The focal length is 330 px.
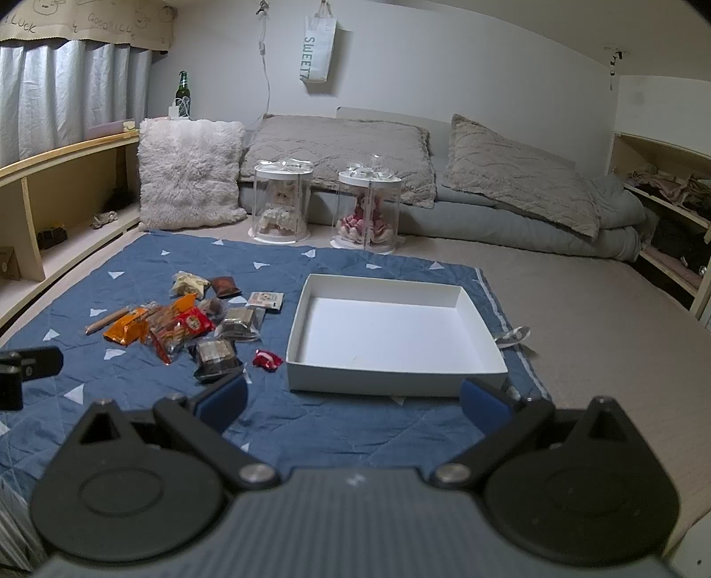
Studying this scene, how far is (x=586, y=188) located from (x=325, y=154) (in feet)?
3.368

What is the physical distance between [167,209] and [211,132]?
11.61 inches

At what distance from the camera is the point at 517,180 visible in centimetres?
102.8

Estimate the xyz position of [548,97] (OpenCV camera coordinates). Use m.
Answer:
(0.880, -0.935, 1.092)

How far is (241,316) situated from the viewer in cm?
57.8

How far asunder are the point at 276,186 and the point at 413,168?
0.469 meters

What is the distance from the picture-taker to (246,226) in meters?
1.052

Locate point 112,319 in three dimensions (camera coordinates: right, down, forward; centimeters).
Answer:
(-47.4, 3.2, 52.1)

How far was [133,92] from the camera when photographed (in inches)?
38.73

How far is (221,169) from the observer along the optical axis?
961 mm

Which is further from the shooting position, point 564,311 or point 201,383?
point 564,311

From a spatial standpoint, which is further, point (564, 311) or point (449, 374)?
point (564, 311)

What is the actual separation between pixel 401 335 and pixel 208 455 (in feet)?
1.766

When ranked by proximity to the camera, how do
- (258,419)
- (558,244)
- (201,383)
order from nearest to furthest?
1. (258,419)
2. (201,383)
3. (558,244)

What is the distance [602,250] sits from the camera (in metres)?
1.035

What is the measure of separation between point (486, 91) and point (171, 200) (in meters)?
1.315

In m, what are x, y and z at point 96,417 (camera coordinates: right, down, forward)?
(-0.072, 0.032, 0.067)

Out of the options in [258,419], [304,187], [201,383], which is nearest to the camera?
[258,419]

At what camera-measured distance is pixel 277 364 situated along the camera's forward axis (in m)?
0.493

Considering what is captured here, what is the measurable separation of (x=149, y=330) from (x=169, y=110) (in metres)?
1.079

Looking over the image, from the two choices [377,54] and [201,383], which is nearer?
[201,383]

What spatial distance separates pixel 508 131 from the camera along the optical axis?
1.216 m

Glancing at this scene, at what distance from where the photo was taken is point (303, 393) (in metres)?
0.441
